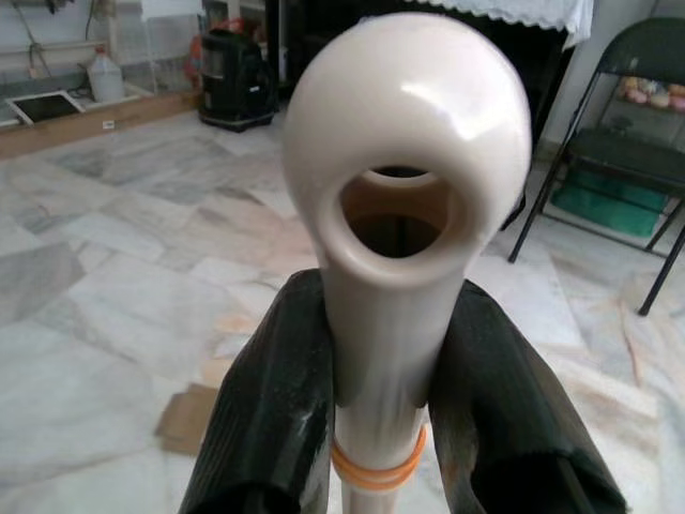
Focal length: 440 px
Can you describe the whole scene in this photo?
Two black gripper fingers hold a glossy cream-coloured rod with a rounded end that has a hole through it, and orange bands are wrapped lower down the rod. Behind it is a room with a pale marble-patterned floor. A dark folding chair stands on the right, and a black appliance-like object and assorted household items are in the background.
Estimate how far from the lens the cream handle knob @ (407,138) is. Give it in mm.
59 mm
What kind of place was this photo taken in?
It was taken indoors, in what looks like a room of a home with a marble-patterned floor.
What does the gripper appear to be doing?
It appears to be gripping a cream-coloured rod or handle by its shaft.
